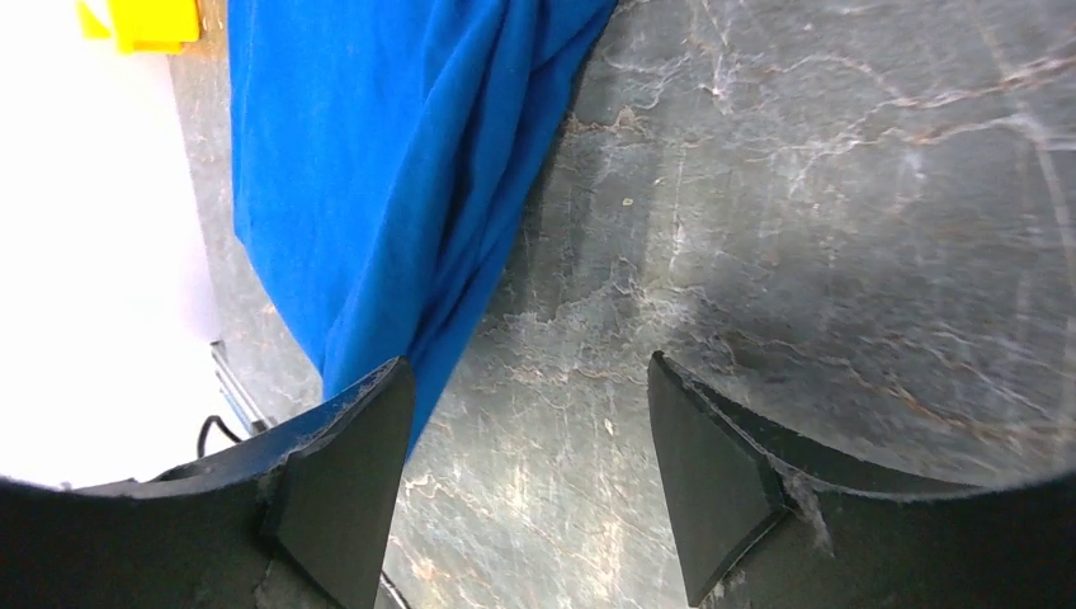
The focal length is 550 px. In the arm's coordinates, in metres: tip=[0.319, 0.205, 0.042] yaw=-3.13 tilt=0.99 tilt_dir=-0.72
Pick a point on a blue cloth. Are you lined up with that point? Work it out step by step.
Blue cloth: at (401, 94)
Spot straight below the gripper: (614, 338)
Error right in the picture ≈ -0.087 m
Error up in the picture ≈ 0.076 m
Picture right, in the arm's axes = (cos(yaw), sin(yaw)) = (cos(-3.13), sin(-3.13)) = (-1.000, -0.012)
Picture up, in the arm's axes = (-sin(yaw), cos(yaw)) = (0.012, -1.000)
Move = error right * picture right + error up * picture up = -0.087 * (-1.000, -0.012) + 0.076 * (0.012, -1.000) = (0.088, -0.075) m
Goal = tip + move = (0.319, 0.205) + (0.088, -0.075) = (0.407, 0.130) m
Distance to move = sqrt(0.088^2 + (-0.075)^2) = 0.116 m
Lined up (within 0.02 m)? 0.116 >= 0.02, so no
